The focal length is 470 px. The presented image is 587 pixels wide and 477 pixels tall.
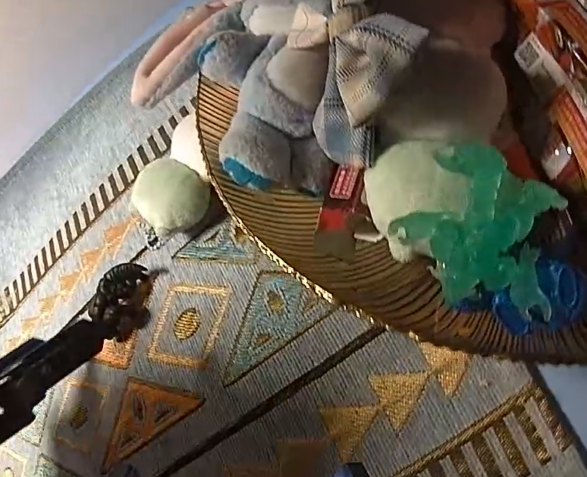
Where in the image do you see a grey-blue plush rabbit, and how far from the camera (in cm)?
(304, 53), 20.7 cm

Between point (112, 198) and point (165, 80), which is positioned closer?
point (165, 80)

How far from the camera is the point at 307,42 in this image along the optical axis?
206 millimetres

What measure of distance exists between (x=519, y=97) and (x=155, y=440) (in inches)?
10.16

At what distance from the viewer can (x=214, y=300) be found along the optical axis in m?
0.267

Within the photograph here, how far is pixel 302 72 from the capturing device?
204 mm

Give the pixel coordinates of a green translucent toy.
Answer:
(478,219)

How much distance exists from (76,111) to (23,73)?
0.247 ft

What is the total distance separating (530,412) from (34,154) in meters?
0.427

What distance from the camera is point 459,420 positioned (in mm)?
189

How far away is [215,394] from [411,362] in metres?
0.107

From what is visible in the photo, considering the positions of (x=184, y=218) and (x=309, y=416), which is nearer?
(x=309, y=416)

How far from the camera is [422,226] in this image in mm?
158

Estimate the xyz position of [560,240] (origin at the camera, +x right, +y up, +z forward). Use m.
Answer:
(0.098, 0.004, 0.153)

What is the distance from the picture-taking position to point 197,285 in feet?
0.907

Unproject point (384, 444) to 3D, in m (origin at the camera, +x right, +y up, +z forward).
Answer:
(0.044, -0.092, 0.198)

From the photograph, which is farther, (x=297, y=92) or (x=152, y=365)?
(x=152, y=365)

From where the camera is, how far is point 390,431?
0.653 feet

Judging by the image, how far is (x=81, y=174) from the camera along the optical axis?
375 millimetres
